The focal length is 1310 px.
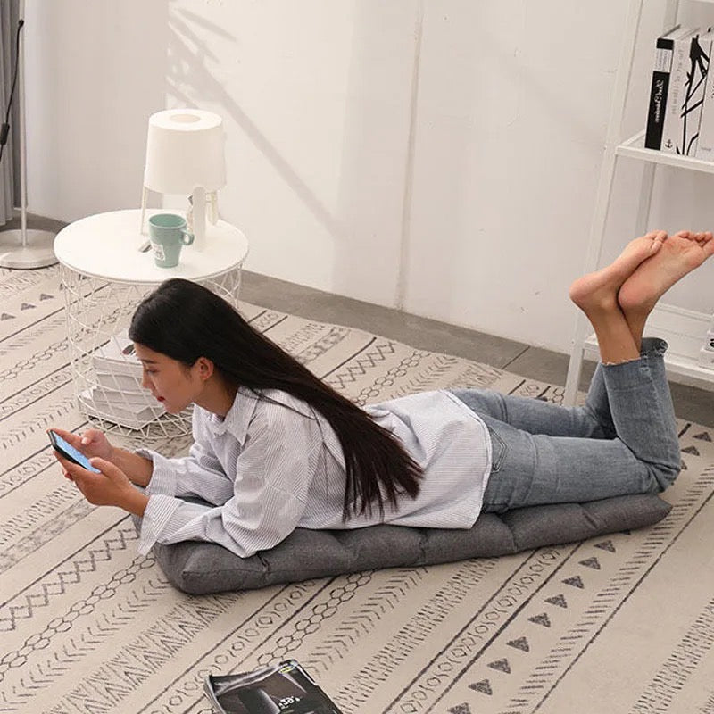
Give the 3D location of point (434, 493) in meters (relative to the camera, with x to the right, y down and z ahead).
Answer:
(0.14, 0.26, 2.45)

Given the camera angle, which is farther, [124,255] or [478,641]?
[124,255]

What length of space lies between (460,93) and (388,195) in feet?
1.16

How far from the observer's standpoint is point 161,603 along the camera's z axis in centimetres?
235

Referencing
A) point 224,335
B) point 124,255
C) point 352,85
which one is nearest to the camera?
point 224,335

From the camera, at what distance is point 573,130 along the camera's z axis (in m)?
3.15

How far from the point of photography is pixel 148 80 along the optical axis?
145 inches

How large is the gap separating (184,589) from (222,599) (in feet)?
0.24

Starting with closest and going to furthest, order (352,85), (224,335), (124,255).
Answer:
1. (224,335)
2. (124,255)
3. (352,85)

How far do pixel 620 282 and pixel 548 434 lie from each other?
36 cm

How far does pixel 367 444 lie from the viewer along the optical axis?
2.37 metres

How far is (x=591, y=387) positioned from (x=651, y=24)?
0.87 m

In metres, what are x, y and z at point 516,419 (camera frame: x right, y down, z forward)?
(0.33, 0.13, 2.67)

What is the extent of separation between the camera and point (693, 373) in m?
2.88

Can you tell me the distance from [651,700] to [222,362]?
3.03ft

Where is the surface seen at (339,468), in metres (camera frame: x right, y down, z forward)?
(-0.03, 0.20, 2.38)

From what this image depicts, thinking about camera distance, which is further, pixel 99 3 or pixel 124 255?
pixel 99 3

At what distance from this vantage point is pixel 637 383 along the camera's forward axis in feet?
8.43

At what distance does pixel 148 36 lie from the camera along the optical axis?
3635 millimetres

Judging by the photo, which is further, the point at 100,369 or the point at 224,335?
the point at 100,369

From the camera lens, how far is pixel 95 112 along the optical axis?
12.5 feet

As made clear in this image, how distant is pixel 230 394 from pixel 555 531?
693 mm

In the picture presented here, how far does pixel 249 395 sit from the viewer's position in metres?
2.32
